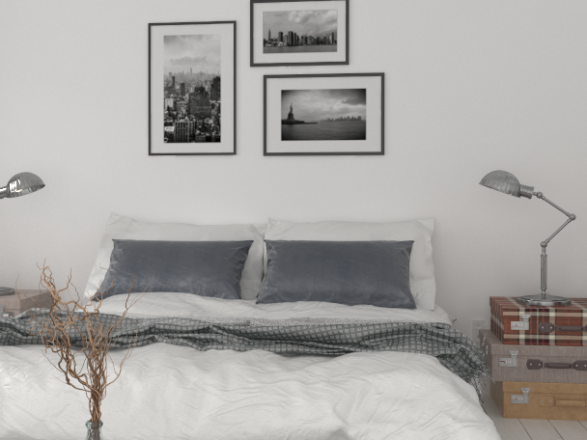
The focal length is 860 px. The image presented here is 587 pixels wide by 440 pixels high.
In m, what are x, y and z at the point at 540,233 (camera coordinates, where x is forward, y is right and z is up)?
(5.02, 1.42, -0.08)

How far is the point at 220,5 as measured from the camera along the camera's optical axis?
5160mm

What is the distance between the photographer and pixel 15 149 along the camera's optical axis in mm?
5305

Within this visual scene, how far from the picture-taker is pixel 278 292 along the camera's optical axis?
4460 mm

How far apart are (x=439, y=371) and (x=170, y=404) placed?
0.93 metres

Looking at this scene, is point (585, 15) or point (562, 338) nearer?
point (562, 338)

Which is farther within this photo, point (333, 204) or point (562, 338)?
point (333, 204)

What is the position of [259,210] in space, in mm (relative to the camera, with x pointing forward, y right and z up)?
(5168, -208, 55)

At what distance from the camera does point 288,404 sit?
2.82m

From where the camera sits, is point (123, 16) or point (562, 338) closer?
point (562, 338)

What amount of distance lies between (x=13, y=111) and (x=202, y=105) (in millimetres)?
1213

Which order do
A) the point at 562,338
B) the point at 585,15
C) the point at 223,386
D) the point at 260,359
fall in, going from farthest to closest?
the point at 585,15 > the point at 562,338 > the point at 260,359 > the point at 223,386

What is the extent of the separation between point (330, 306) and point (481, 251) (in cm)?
113

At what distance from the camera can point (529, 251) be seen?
5.03 metres

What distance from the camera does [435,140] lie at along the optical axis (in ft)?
16.6

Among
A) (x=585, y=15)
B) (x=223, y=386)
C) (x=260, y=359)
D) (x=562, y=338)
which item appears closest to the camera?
(x=223, y=386)

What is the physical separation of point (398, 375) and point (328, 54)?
2.67m

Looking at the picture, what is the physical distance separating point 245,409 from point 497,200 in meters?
2.70

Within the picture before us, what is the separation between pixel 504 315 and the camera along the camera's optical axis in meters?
4.34

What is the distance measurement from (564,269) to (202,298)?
212 centimetres

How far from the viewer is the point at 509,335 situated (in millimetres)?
4351

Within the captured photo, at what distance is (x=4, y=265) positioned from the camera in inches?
210

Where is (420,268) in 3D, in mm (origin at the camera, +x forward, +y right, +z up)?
(4723, 693, -266)
